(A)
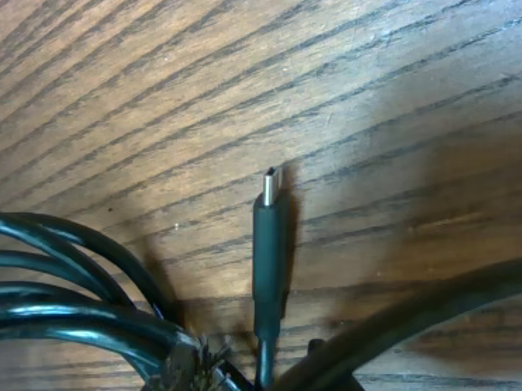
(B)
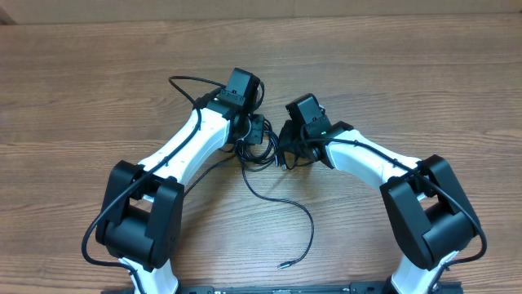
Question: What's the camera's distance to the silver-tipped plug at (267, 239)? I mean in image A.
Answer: about 10.6 cm

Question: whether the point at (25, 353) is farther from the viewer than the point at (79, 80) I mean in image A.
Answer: yes

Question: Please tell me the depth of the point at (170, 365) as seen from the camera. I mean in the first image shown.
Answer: about 7.7 cm

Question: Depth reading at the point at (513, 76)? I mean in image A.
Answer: about 8.5 cm

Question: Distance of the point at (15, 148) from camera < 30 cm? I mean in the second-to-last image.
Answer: yes

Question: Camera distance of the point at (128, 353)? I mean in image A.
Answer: about 10.9 cm

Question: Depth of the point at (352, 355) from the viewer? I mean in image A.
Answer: about 8.2 cm

